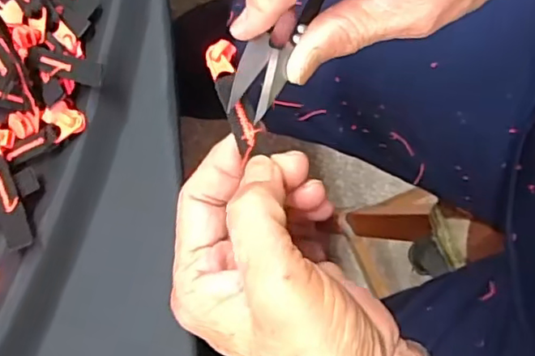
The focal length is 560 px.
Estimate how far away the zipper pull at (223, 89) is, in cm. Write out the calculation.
Edges: (216, 41), (250, 156)
Real span ≈ 5.0 cm
Apparent span = √((250 - 216)² + (156 - 41)²) = 120 px
Depth = focal length · real span / apparent span = 560 · 5.0 / 120 = 23.3 cm
